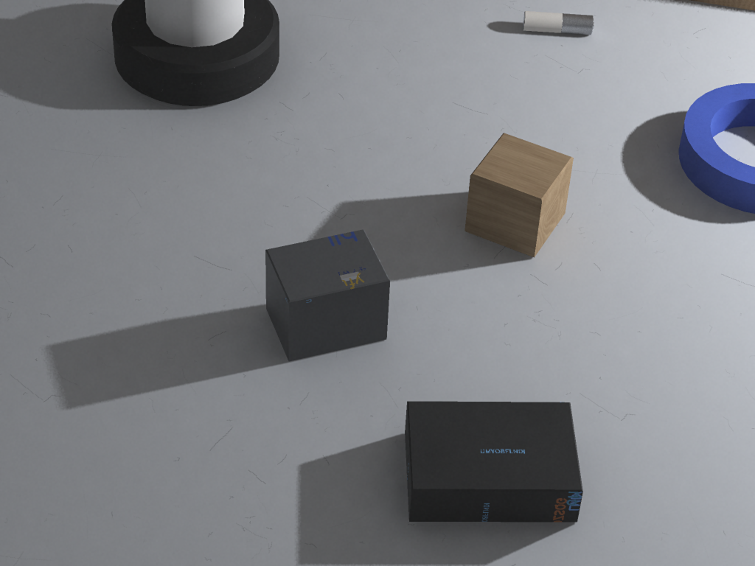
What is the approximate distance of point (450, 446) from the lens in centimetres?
92.0

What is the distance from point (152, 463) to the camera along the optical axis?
93.9 cm

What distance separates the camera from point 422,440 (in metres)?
0.92

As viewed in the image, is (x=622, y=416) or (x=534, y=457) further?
(x=622, y=416)

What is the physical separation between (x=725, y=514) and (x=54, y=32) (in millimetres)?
600

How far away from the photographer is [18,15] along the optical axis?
1.24 m

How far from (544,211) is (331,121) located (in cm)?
18.7

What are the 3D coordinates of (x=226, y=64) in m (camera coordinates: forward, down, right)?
(1.149, -0.148, -0.102)

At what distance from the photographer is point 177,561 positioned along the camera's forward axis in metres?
0.89

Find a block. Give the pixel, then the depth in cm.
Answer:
(518,194), 104.3 cm

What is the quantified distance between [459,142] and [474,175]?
0.10 metres

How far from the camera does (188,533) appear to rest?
2.969 ft

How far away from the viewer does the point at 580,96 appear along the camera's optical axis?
1193 millimetres

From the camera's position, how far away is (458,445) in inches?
36.23

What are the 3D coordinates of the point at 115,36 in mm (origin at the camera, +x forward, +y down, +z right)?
(1170, -170, -180)

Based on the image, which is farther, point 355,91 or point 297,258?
point 355,91

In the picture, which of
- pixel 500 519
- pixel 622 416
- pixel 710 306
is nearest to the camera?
pixel 500 519

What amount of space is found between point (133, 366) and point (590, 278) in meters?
0.29

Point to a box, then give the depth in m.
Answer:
(492, 462), 0.913 m
